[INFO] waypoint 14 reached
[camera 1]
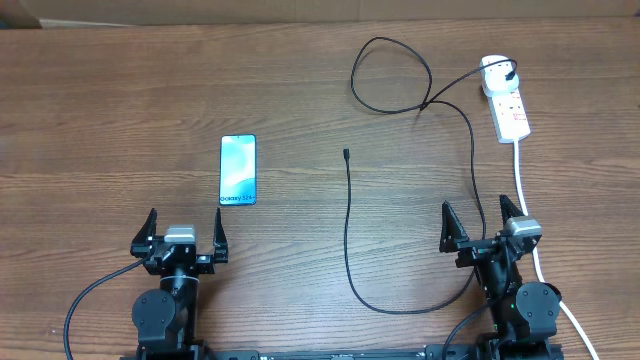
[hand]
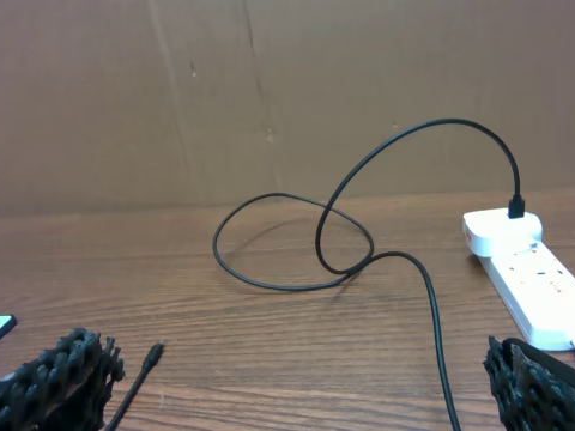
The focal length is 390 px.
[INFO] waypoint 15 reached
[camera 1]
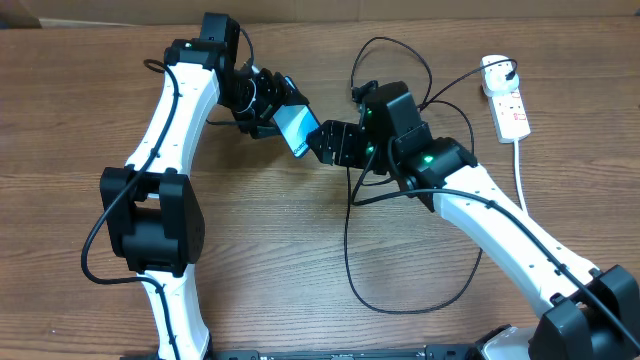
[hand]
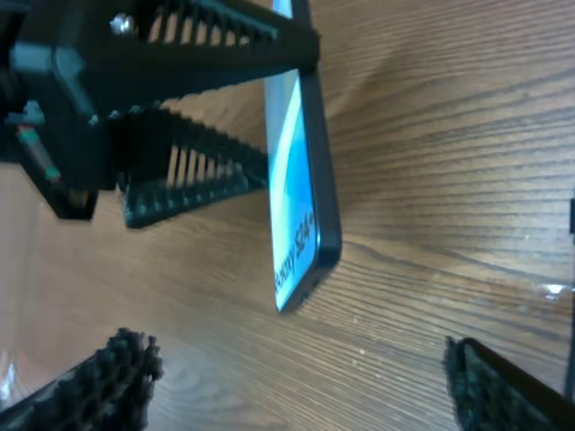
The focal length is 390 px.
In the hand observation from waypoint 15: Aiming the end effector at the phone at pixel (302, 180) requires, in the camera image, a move up.
